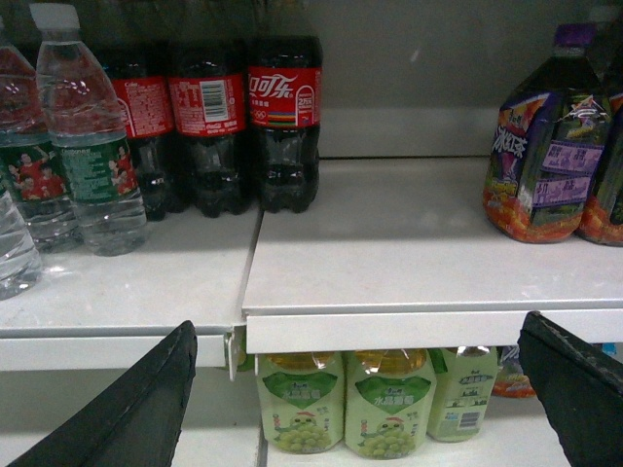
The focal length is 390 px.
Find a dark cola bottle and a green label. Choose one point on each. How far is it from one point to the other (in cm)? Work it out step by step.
Dark cola bottle: pixel (286, 51), depth ≈ 38.3 cm
Green label: pixel (100, 172), depth ≈ 35.2 cm
Difference in the image plane ≈ 21.0 cm
Depth difference = 38.3 − 35.2 = 3.1 cm
Straight-line distance = √(difference in the image plane² + depth difference²) = √(21.0² + 3.1²) = 21.2 cm
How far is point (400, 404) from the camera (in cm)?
38.6
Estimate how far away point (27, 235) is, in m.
0.35
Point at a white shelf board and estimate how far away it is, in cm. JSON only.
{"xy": [394, 262], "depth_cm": 37.1}
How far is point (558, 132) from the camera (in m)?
0.35
